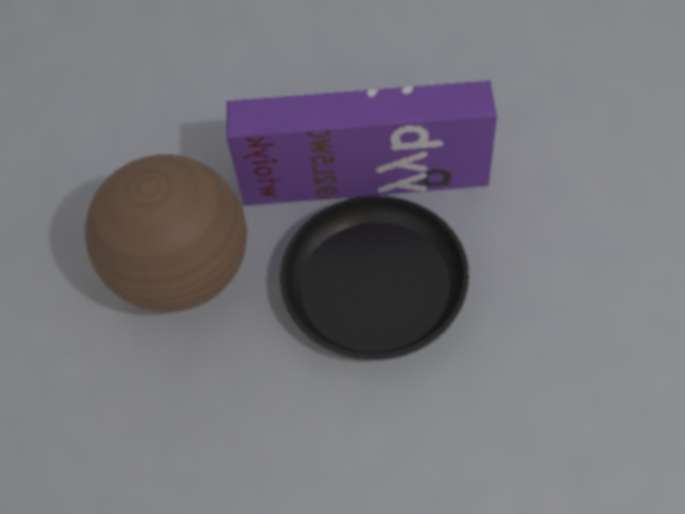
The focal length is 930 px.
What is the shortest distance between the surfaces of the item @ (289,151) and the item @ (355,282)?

0.6 centimeters

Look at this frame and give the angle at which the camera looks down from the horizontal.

58 deg

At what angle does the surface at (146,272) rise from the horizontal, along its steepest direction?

62 deg

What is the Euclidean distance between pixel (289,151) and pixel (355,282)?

4.1 centimeters

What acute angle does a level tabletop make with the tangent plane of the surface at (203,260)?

65 deg

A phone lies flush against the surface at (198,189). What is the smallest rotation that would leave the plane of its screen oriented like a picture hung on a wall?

55 deg

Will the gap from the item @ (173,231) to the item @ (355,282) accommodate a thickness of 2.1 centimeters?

nope

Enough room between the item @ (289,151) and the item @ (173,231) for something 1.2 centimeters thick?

nope

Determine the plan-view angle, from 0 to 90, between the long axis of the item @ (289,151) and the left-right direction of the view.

3 deg

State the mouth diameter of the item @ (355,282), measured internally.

5.0 centimeters

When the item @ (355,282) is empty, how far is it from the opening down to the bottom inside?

0.6 centimeters

